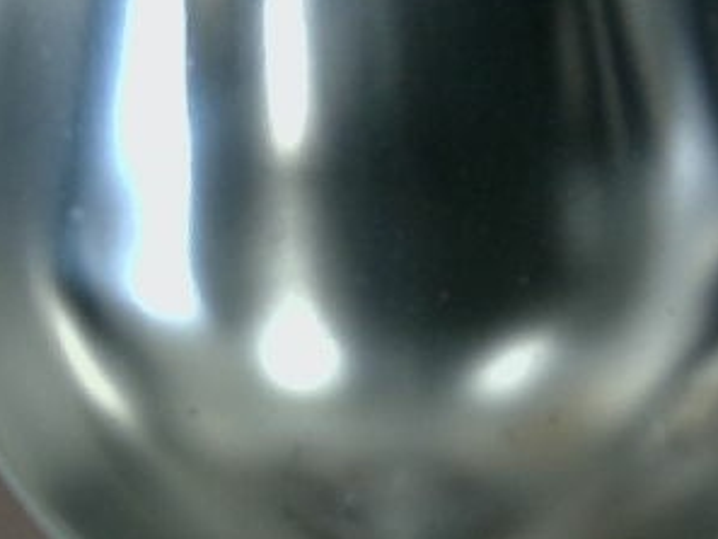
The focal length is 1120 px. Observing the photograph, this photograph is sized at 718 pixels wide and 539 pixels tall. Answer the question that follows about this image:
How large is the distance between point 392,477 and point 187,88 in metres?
0.05

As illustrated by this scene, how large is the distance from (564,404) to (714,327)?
0.060ft

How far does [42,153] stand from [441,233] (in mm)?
45

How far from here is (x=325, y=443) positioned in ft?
0.39

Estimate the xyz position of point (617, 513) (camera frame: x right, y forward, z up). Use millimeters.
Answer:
(28, 122, -27)

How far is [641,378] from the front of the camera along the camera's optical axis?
12.2 cm

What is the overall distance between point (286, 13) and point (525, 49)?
2.7 centimetres

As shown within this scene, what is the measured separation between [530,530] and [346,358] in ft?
0.09

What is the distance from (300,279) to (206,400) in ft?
0.06

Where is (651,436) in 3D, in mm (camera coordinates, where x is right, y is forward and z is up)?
(32, 123, -18)

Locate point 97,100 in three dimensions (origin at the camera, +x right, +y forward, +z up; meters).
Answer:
(-0.028, 0.122, 0.018)

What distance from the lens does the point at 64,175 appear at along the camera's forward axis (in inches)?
4.76

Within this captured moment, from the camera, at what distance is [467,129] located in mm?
128

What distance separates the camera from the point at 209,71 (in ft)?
0.41

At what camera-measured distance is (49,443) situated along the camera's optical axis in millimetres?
117

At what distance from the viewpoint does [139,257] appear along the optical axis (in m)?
0.12

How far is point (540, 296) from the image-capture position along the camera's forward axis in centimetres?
12.5

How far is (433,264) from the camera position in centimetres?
12.7
